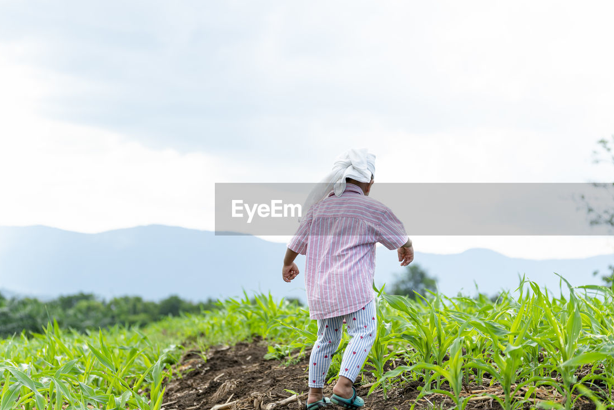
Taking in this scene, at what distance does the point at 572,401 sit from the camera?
2.41 metres

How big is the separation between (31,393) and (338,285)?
2.16 m

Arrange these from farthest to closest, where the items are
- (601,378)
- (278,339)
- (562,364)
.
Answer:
(278,339) > (601,378) > (562,364)

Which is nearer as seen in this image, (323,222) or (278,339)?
(323,222)

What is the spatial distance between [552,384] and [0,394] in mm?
3401

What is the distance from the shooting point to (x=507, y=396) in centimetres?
236

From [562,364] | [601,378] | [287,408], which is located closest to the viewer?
[562,364]

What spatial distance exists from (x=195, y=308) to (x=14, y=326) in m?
5.71

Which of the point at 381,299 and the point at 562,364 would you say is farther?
the point at 381,299

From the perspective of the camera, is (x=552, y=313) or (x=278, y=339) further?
(x=278, y=339)

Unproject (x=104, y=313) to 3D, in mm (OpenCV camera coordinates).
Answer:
(-6908, 3703, 17458)

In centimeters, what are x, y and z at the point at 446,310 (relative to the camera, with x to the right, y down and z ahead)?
(98, 74, 352)

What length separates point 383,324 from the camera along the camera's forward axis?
329 cm

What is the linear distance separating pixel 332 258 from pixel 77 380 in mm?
1897

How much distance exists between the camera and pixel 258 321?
5.50m

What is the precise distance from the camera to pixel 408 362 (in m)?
3.22

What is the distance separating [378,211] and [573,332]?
4.16 ft

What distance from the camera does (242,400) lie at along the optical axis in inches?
140

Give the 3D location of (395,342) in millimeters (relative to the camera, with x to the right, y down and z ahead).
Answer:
(614, 952, 3472)

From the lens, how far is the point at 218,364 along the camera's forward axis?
482 centimetres

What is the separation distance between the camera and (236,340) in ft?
18.2

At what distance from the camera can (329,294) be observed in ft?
9.85

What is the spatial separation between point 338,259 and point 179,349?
3.31 m
